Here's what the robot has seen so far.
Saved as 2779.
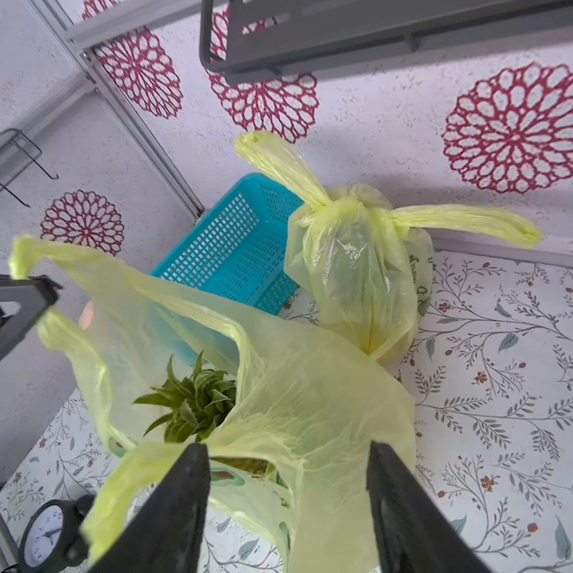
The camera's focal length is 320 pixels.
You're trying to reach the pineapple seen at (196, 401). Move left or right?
Left, no doubt.
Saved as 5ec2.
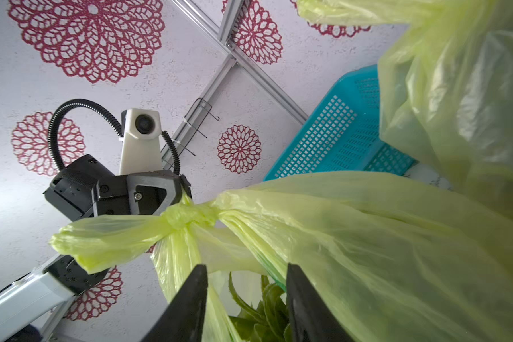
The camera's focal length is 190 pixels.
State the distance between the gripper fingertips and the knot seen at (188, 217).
Around 6.5 centimetres to the knot seen at (188, 217).
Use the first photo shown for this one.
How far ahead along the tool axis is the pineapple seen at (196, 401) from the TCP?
18.2 centimetres more.
